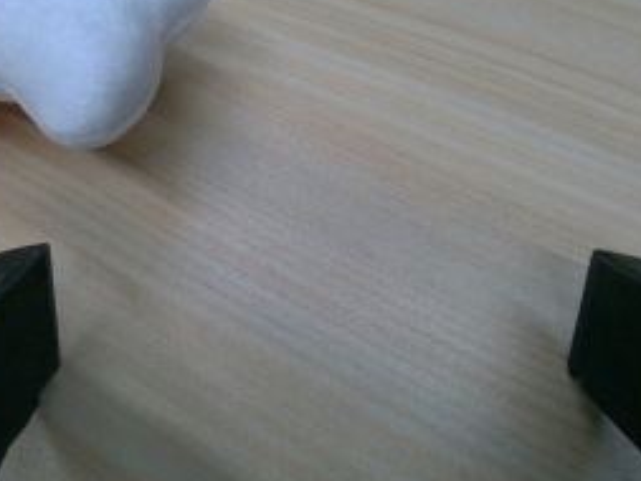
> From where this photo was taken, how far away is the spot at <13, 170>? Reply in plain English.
The spot at <13, 170> has a depth from the camera of 10.9 centimeters.
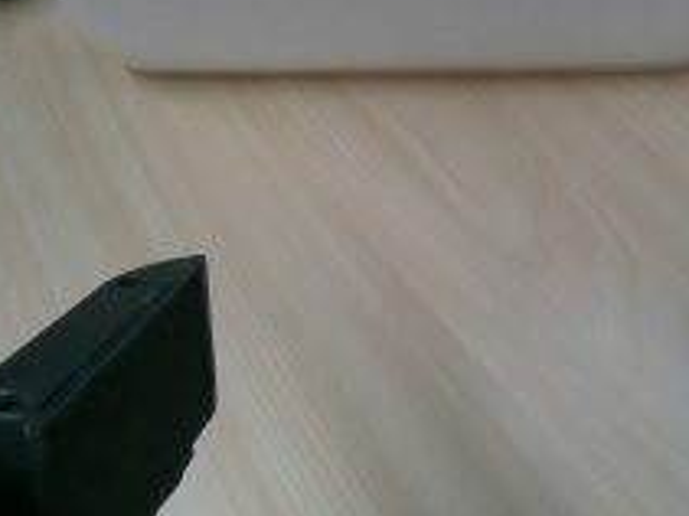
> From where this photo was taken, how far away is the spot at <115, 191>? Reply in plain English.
The spot at <115, 191> has a depth from the camera of 25.1 centimeters.
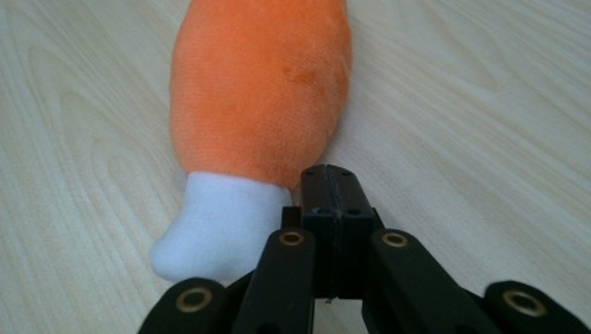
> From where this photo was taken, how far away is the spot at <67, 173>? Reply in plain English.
The spot at <67, 173> has a depth from the camera of 14.0 centimeters.
